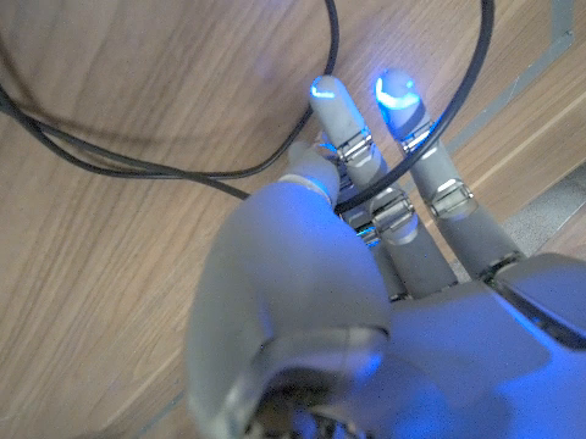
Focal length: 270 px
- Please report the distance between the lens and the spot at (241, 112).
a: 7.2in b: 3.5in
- a
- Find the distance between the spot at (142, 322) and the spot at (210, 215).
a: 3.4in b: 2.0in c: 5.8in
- c
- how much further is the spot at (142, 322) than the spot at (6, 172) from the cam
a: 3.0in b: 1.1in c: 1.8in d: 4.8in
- d
